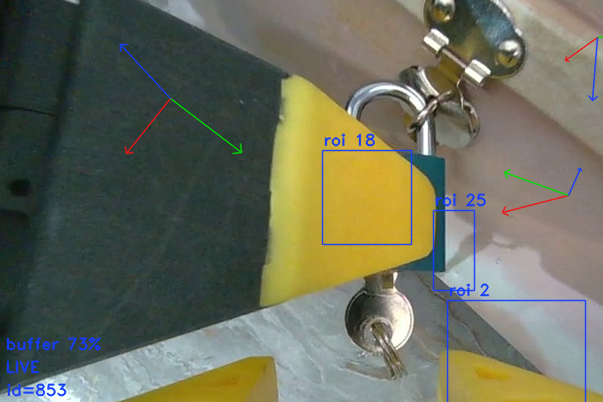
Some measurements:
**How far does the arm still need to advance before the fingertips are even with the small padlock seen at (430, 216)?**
1.3 cm

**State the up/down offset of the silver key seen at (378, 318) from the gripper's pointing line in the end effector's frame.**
up 1.0 cm

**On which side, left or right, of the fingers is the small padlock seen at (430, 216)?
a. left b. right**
b

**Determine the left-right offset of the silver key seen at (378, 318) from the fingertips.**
right 0.4 cm

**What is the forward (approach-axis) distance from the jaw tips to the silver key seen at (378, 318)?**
0.6 cm

